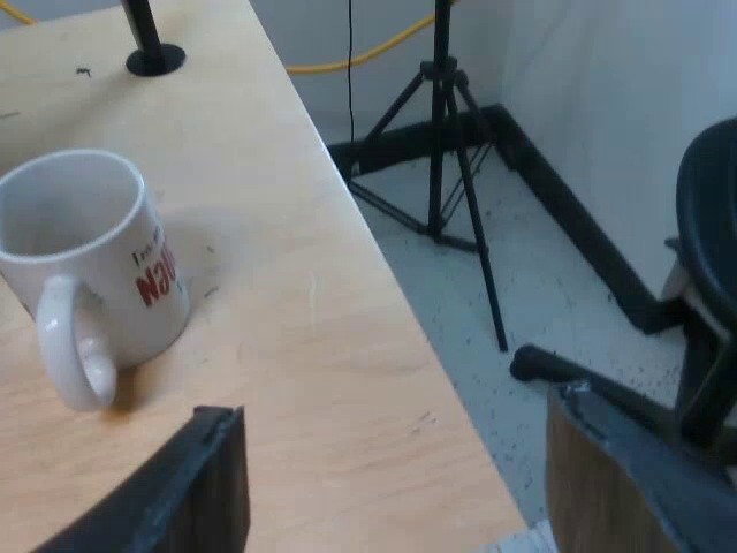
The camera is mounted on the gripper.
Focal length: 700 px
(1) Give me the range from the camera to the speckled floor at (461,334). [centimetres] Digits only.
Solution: 119.3
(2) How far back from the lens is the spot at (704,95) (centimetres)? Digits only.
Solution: 96.8
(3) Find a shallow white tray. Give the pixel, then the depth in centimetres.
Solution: No shallow white tray visible
